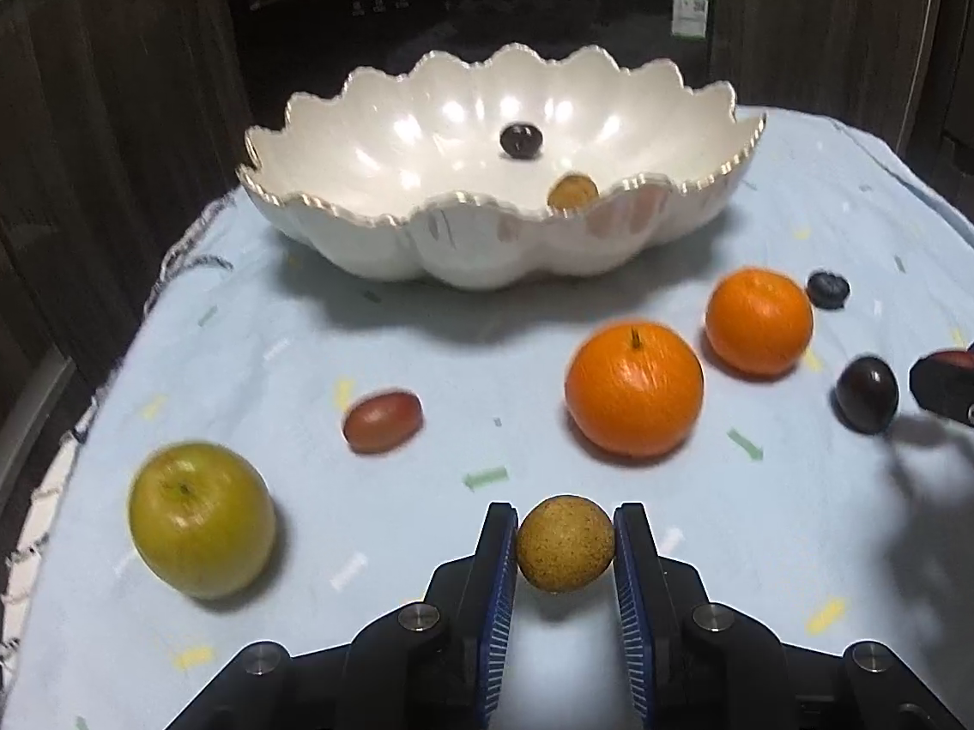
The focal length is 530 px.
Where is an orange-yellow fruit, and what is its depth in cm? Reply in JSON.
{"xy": [635, 379], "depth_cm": 15.7}
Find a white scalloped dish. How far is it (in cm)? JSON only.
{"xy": [396, 178], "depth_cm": 31.2}
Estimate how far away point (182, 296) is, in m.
0.238
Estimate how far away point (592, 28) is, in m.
0.506
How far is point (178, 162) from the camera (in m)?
0.452
